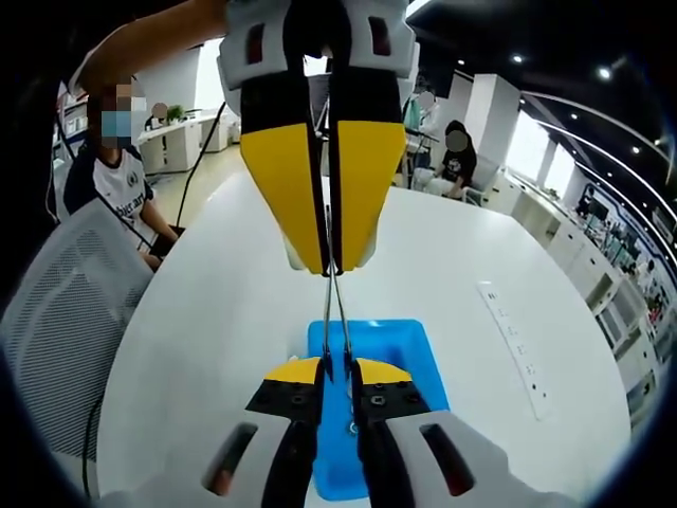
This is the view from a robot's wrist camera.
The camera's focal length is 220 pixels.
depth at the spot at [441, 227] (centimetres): 54.3
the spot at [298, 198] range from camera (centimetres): 6.2
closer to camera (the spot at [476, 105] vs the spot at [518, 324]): spot at [518, 324]
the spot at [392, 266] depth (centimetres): 38.1
